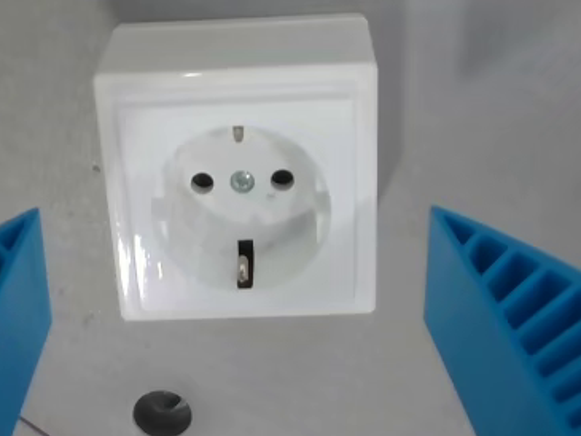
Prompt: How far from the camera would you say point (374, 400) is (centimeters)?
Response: The depth of point (374, 400) is 29.6 centimeters.

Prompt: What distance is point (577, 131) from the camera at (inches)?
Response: The distance from the camera to point (577, 131) is 10.3 inches.

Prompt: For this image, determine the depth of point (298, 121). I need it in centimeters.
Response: The distance from the camera to point (298, 121) is 20.6 centimeters.

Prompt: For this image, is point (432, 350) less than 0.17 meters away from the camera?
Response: no

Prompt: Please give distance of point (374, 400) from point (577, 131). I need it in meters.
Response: The real-world distance between point (374, 400) and point (577, 131) is approximately 0.100 meters.

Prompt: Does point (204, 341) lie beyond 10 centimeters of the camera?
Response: yes

